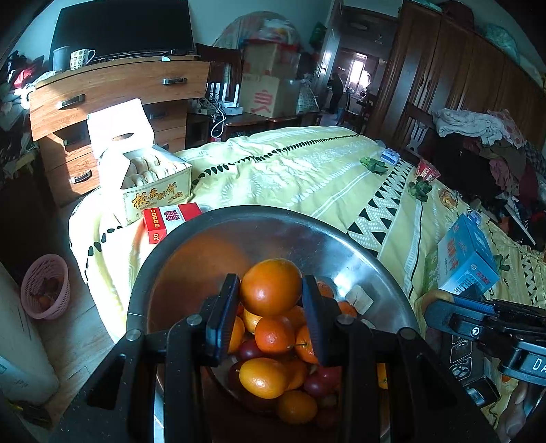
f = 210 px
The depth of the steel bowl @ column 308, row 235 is 27.1cm.
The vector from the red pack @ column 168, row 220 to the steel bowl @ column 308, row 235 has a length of 18.9cm.
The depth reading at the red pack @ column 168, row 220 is 26.5cm.
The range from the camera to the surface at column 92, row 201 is 29.1cm.
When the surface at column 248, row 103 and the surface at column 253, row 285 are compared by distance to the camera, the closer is the surface at column 253, row 285.
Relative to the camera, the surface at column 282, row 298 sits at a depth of 10.3cm.
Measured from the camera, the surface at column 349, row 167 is 66.4cm away.
